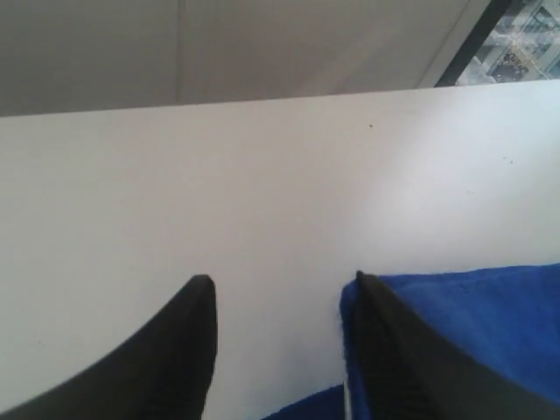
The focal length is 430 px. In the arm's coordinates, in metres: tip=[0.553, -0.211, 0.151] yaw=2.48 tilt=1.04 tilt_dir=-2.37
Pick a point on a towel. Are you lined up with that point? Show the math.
Towel: pixel (472, 316)
Where the gripper would land, going straight down: (219, 409)
Error right in the picture: about 0.155 m
Error up in the picture: about 0.060 m
Picture right, in the arm's axes = (cos(yaw), sin(yaw)) = (cos(2.48), sin(2.48)) = (-0.789, 0.614)
Picture up, in the arm's axes = (-sin(yaw), cos(yaw)) = (-0.614, -0.789)
Move = error right * picture right + error up * picture up = 0.155 * (-0.789, 0.614) + 0.060 * (-0.614, -0.789) = (-0.159, 0.048) m
Goal = tip + move = (0.553, -0.211) + (-0.159, 0.048) = (0.394, -0.163) m
Length of the move = sqrt((-0.159)^2 + 0.048^2) = 0.166 m
Lined up (within 0.02 m)? 0.166 >= 0.02, so no
